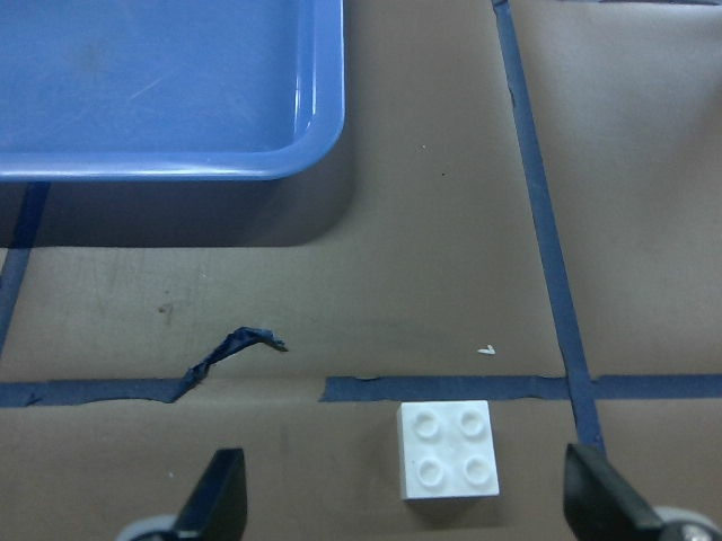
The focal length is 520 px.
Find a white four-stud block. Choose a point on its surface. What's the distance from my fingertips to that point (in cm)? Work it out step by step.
Where the fingertips would meet: at (403, 462), depth ≈ 16.0 cm
White four-stud block: at (445, 436), depth ≈ 18.1 cm
Ahead = object depth - fingertip depth = 18.1 - 16.0 = 2.1 cm
Right of the fingertips ≈ 1.6 cm
Down from the fingertips ≈ -0.1 cm
Straight-line distance = sqrt(ahead^2 + right^2 + down^2) = sqrt(2.1^2 + 1.6^2 + (-0.1)^2) = 2.6 cm
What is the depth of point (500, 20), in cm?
31.1
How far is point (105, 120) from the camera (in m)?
0.26
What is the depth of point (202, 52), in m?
0.29
